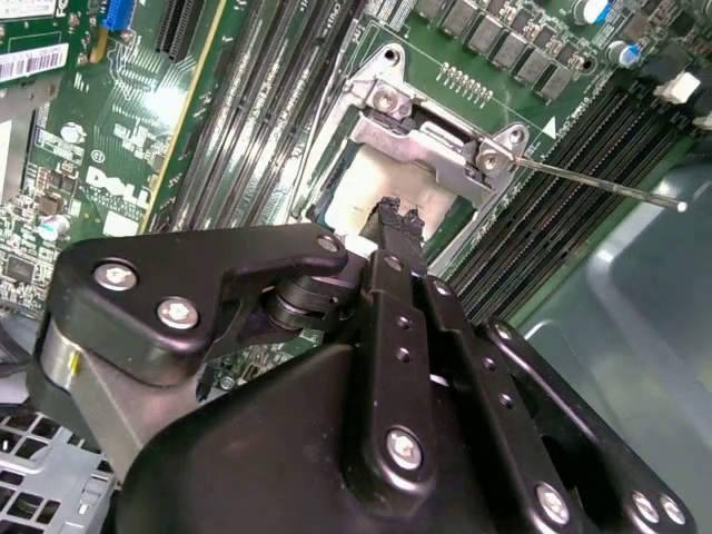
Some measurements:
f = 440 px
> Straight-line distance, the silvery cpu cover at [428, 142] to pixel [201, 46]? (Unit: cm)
8.5 cm.
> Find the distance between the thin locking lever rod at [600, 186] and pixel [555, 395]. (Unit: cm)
6.3 cm.
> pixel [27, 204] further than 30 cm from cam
No.
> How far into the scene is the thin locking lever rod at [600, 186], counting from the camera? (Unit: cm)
12.6 cm.
